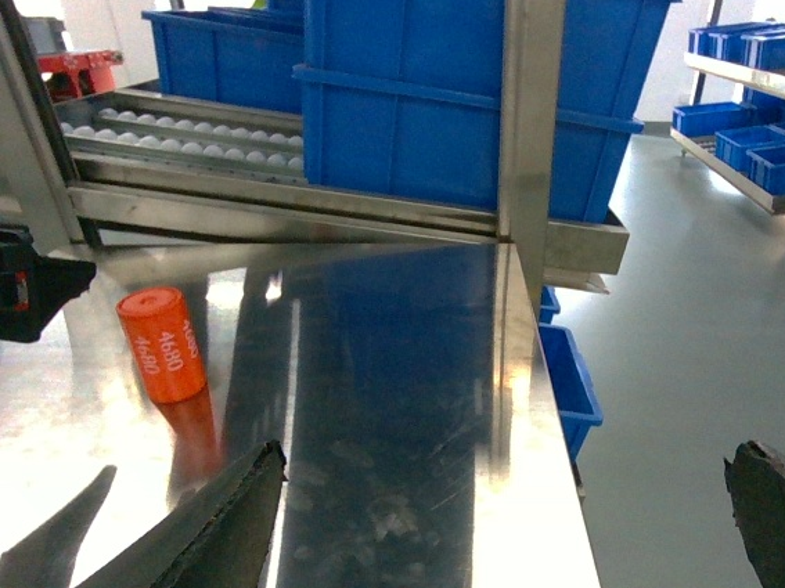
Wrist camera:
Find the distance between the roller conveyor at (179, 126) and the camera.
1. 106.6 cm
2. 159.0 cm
1
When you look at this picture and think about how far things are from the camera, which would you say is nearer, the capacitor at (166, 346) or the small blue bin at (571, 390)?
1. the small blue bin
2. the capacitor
2
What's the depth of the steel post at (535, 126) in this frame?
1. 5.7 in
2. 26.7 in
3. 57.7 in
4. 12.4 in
2
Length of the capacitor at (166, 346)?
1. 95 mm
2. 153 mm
1
